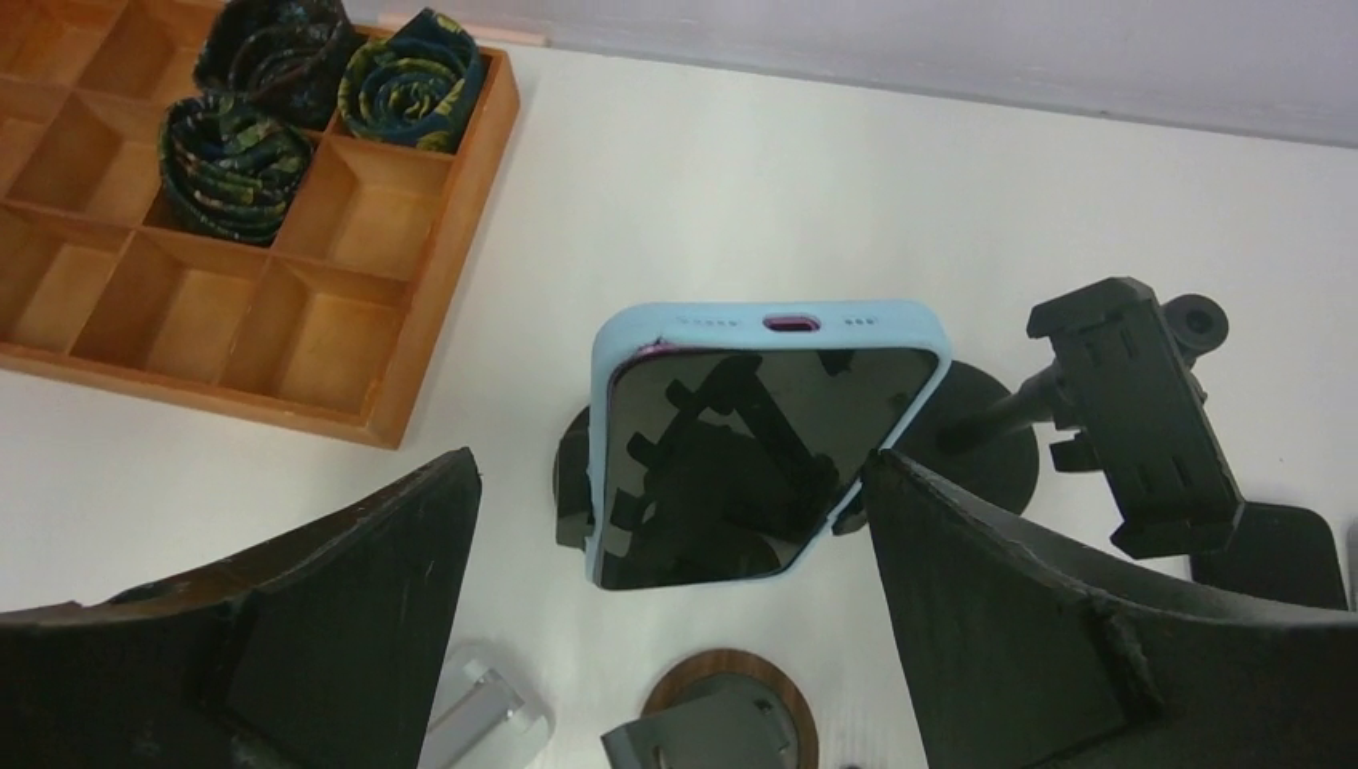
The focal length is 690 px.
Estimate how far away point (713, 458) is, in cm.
16.7
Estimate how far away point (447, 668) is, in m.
0.359
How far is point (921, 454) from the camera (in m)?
0.391
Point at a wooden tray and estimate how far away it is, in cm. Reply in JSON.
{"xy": [281, 335], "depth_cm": 41.3}
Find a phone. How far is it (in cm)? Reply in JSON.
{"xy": [751, 396], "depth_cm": 14.5}
